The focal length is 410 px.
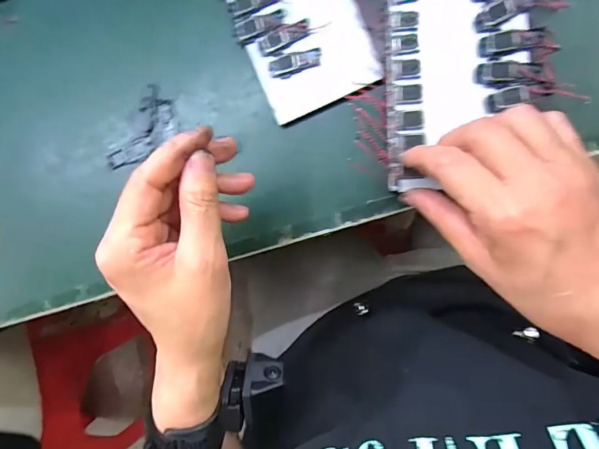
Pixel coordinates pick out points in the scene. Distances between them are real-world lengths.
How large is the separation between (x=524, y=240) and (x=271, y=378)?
0.581ft

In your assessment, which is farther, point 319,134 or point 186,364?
point 319,134

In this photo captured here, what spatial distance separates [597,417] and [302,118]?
0.238 metres

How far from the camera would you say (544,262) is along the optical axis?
19.6 cm

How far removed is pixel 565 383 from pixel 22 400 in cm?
72.4

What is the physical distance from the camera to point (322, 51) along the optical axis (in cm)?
28.7

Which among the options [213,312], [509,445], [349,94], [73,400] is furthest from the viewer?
[73,400]

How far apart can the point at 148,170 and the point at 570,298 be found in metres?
0.221

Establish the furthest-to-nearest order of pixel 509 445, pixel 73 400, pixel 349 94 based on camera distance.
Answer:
pixel 73 400 > pixel 349 94 > pixel 509 445

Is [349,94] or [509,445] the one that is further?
[349,94]

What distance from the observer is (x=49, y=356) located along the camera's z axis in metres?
0.702

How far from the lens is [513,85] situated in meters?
0.250

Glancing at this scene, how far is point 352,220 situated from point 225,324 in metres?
0.119

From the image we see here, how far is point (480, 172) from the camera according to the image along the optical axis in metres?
0.208

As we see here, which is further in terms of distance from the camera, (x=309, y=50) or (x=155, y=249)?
(x=309, y=50)

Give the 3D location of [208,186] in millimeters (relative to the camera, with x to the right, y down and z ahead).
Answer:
(-49, -21, 220)

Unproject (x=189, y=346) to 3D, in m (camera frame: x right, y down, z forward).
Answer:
(-0.061, 0.067, 0.224)

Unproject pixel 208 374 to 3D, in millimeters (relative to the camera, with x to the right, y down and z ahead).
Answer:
(-54, 89, 241)

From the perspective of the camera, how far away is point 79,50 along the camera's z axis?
0.400m

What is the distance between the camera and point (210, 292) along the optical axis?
21.8 cm

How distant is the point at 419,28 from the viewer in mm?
260

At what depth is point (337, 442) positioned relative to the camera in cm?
21.1

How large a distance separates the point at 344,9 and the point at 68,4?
269mm
